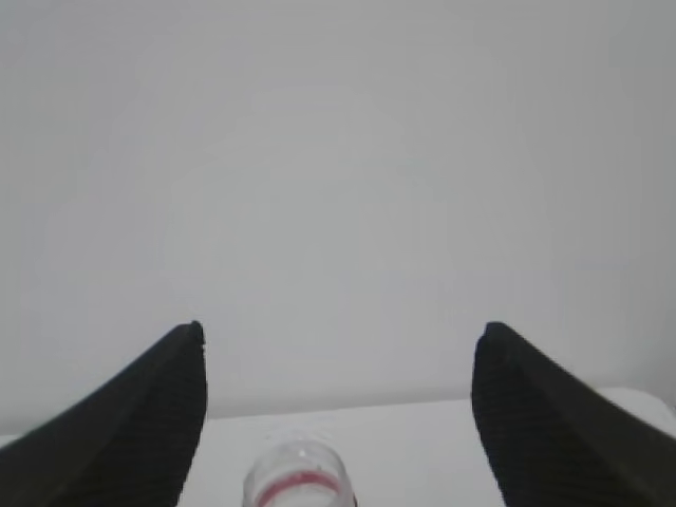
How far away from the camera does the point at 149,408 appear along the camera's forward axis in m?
0.087

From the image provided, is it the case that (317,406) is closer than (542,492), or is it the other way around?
(542,492)

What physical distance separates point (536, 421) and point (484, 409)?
0.080 ft

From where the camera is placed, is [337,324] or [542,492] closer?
[542,492]

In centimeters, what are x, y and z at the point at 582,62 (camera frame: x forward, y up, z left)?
(37.1, 12.2, -17.2)

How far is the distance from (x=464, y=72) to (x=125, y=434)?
35.3 centimetres

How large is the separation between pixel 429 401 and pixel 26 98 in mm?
416

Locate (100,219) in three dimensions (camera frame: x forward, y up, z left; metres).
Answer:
(0.419, 0.012, 0.192)

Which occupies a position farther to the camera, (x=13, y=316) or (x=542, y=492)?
(x=13, y=316)

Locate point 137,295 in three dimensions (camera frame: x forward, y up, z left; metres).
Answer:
(0.447, -0.052, 0.174)

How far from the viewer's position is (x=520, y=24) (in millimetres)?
364

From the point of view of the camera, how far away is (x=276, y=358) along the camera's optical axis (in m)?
0.471

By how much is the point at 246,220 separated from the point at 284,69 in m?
0.122

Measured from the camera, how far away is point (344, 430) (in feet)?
1.481

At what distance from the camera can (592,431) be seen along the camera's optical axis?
0.074m

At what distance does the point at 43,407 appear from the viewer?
495 mm

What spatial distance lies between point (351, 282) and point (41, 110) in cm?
27.1

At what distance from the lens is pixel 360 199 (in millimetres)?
411

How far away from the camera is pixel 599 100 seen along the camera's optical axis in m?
0.380

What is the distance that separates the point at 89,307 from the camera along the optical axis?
0.452 meters

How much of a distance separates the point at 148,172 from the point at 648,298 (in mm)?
423
